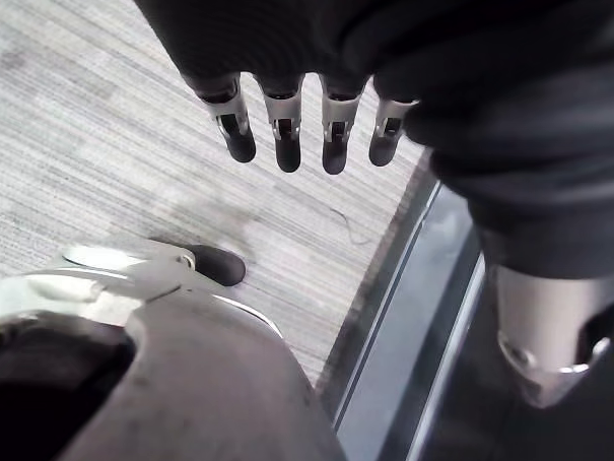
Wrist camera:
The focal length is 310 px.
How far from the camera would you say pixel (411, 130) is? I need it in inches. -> 2.9
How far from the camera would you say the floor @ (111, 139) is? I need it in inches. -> 21.1
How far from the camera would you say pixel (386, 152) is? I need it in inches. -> 6.9
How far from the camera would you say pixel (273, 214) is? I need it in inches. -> 23.1
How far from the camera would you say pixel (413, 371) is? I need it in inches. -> 19.5
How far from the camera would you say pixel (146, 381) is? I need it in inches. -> 3.5
